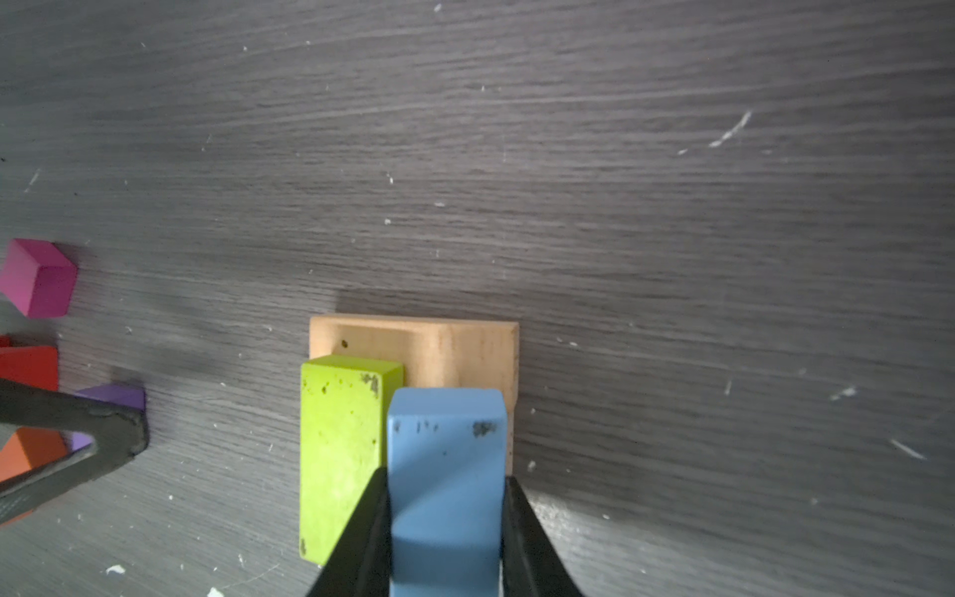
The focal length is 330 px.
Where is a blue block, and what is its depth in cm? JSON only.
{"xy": [445, 424], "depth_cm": 7.8}
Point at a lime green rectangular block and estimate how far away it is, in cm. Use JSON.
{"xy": [349, 386], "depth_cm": 10.3}
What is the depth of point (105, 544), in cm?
18.6
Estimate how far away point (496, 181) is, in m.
0.114
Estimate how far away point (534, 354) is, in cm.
11.2
